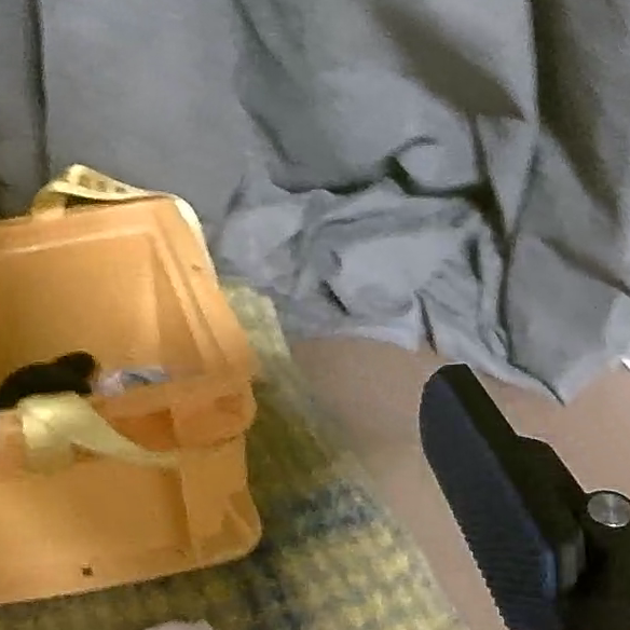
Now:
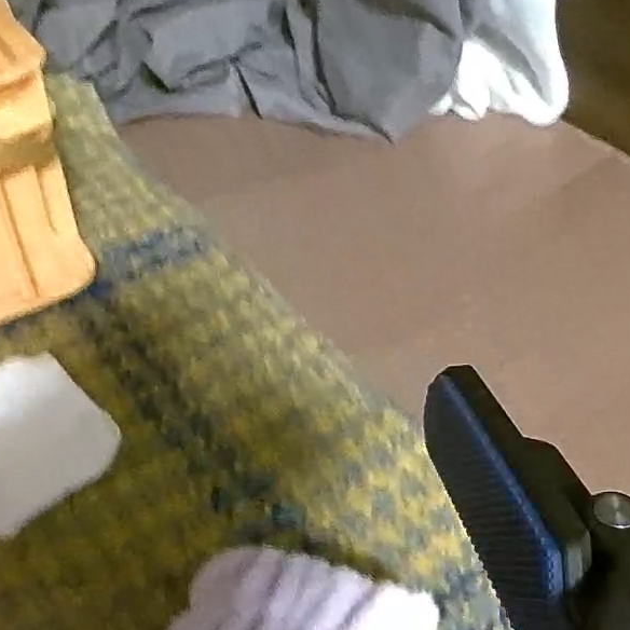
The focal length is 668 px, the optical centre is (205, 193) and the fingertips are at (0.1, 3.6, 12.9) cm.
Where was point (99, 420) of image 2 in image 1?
out of view
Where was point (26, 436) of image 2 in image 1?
out of view
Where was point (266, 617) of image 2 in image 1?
out of view
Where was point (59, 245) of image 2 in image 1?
[229, 509]
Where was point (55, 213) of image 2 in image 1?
[230, 478]
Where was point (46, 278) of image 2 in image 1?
[211, 539]
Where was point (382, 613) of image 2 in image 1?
out of view
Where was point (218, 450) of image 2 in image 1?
out of view
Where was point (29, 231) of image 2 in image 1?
[199, 496]
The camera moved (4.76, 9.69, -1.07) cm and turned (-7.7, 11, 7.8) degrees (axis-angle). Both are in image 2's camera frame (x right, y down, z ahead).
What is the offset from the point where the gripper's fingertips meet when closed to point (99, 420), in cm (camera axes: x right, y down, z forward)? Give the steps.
Match in image 1: out of view, so can't triangulate
Depth by eye ≈ 27.7 cm
Right of the camera ≈ -4.6 cm
Down from the camera ≈ 9.9 cm
From the fingertips = (right, down, depth) − fingertips = (-4.6, 9.9, 27.7) − (0.1, 3.6, 12.9) = (-4.7, 6.3, 14.8) cm
Between the fingers? no
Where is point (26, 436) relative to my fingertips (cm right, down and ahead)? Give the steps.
Match in image 1: out of view, so can't triangulate
Depth by eye ≈ 27.7 cm
Right of the camera ≈ -8.0 cm
Down from the camera ≈ 10.9 cm
From the fingertips = (right, down, depth) − fingertips = (-8.0, 10.9, 27.7) − (0.1, 3.6, 12.9) = (-8.1, 7.3, 14.8) cm
Between the fingers? no
